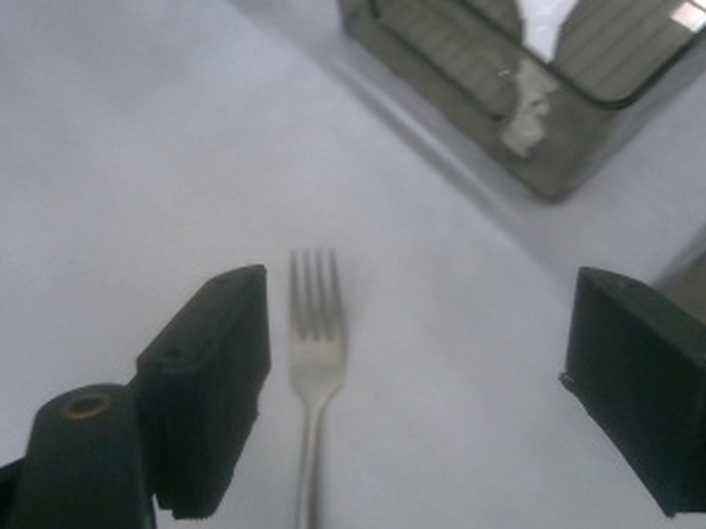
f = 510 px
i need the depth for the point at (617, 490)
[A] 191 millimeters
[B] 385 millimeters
A
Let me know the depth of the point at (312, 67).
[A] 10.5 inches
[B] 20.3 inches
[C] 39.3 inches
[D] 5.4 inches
A
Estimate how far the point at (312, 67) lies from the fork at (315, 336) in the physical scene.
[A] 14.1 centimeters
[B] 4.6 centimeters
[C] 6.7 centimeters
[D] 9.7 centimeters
A
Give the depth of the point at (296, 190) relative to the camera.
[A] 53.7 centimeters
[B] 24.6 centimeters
B
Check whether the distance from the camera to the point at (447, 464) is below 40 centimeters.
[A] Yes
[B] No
A
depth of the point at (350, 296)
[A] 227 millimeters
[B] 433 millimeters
A
